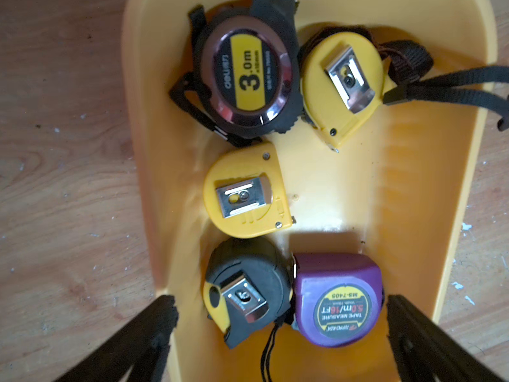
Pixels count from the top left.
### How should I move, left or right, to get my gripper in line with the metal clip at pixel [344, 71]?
Right

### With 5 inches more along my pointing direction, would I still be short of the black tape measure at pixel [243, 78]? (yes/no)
No

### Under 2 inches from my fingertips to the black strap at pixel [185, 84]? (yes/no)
No

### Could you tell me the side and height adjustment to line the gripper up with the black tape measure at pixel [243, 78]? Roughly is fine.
1 inch left; 3 inches up

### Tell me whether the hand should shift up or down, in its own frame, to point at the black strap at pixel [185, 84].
Up

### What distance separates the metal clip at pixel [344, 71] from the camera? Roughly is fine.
5 inches

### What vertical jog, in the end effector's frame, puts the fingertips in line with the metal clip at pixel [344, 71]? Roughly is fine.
3 inches up

